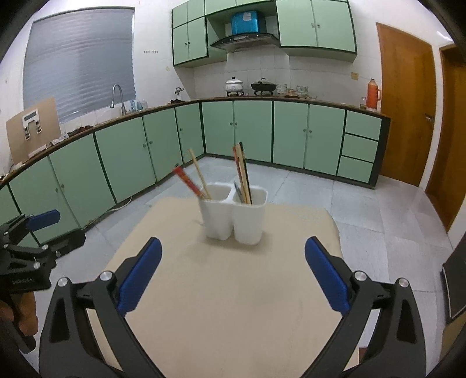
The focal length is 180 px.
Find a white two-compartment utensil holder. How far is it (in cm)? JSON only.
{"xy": [224, 213], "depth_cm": 38.9}
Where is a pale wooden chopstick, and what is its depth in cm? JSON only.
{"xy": [207, 194], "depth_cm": 41.6}
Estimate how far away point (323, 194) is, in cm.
147.6
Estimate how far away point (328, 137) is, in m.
1.504
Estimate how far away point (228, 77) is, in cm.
219.0
